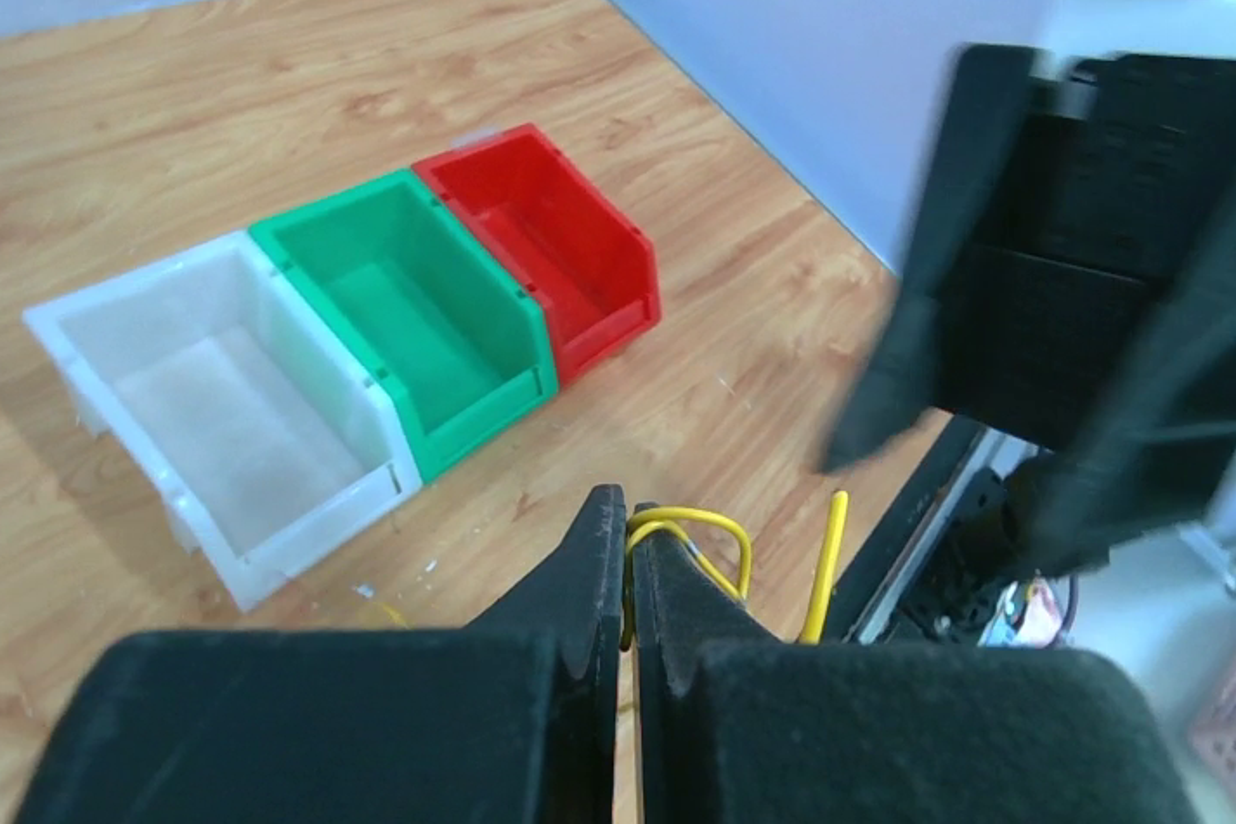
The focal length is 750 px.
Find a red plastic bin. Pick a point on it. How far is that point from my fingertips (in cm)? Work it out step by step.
Where the fingertips would meet: pixel (628, 509), depth ≈ 14.9 cm
Red plastic bin: pixel (560, 238), depth ≈ 61.3 cm
Ahead = object depth - fingertip depth = 61.3 - 14.9 = 46.4 cm
Right of the fingertips ≈ -5.8 cm
Down from the fingertips ≈ -16.3 cm
Straight-line distance = sqrt(ahead^2 + right^2 + down^2) = sqrt(46.4^2 + (-5.8)^2 + (-16.3)^2) = 49.5 cm
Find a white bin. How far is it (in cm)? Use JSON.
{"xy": [203, 363], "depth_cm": 47.2}
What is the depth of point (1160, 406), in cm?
14.9
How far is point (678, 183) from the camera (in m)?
0.74
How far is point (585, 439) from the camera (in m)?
0.56
